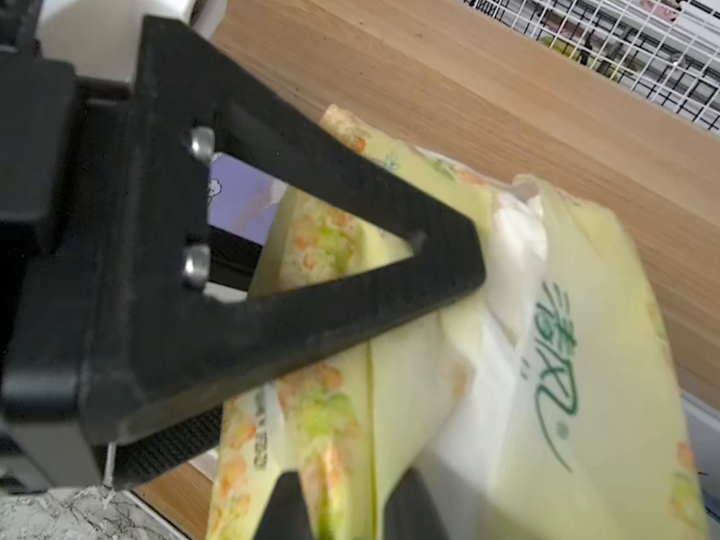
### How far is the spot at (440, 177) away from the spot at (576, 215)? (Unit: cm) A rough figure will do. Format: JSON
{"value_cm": 3}

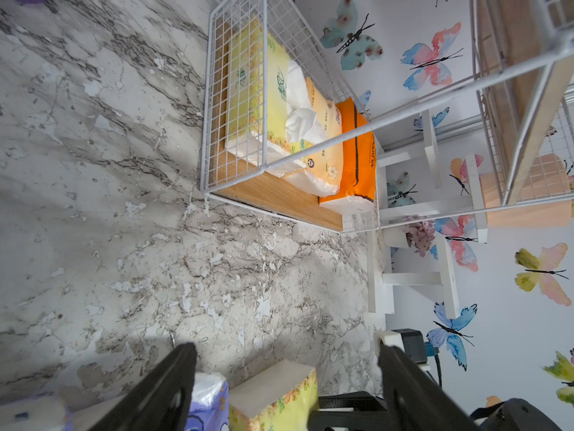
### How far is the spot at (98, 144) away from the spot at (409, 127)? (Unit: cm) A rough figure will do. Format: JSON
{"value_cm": 78}

